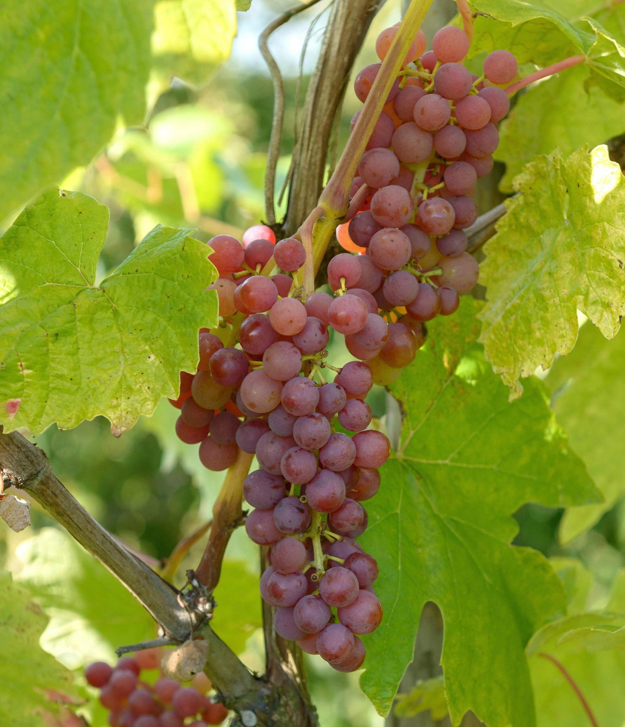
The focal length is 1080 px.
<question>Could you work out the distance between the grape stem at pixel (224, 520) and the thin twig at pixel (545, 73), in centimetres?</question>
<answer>24.1 centimetres</answer>
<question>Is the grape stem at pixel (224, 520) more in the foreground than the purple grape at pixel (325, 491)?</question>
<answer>no</answer>
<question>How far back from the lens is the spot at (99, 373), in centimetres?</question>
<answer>41.9 centimetres</answer>
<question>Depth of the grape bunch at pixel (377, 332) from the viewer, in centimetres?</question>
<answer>41.6 centimetres</answer>
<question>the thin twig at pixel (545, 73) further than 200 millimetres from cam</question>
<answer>yes</answer>
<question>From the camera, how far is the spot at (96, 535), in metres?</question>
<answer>0.427 metres</answer>
